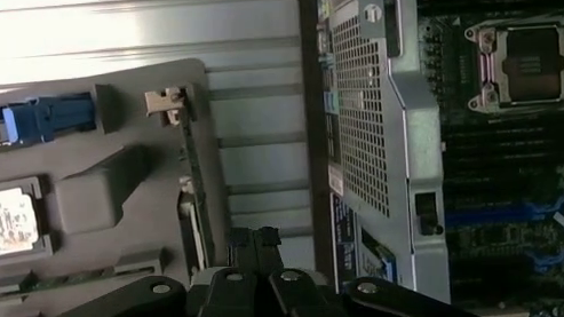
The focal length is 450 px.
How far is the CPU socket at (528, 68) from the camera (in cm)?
35.6
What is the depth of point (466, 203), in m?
0.355
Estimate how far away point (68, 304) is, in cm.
36.4
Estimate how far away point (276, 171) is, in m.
0.374
